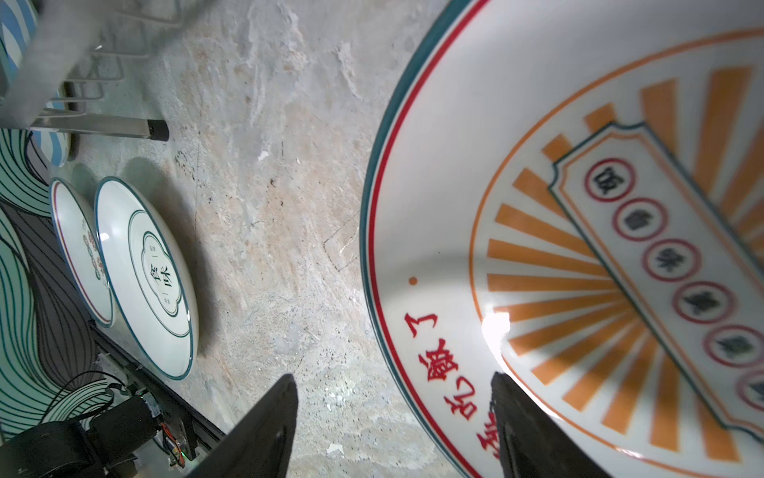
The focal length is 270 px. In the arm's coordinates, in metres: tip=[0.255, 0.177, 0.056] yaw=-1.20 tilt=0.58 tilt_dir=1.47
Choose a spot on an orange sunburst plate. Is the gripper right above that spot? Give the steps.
Orange sunburst plate: at (579, 248)
Going straight down, the gripper lands at: (427, 338)
Gap right in the image ~ 0.052 m
Gap up in the image ~ 0.044 m
Image right, in the arm's axes = (cos(yaw), sin(yaw)) = (cos(-1.20), sin(-1.20)) = (0.362, -0.932)
Image up, in the arm's axes = (-sin(yaw), cos(yaw)) = (0.932, 0.362)
Move = gap right * image right + gap up * image up = 0.052 * (0.362, -0.932) + 0.044 * (0.932, 0.362) = (0.060, -0.033) m
Goal = tip + move = (0.255, 0.177) + (0.060, -0.033) = (0.315, 0.144) m
Length of the move = sqrt(0.060**2 + (-0.033)**2) = 0.068 m
Lined up (within 0.02 m)? 0.068 >= 0.02, so no
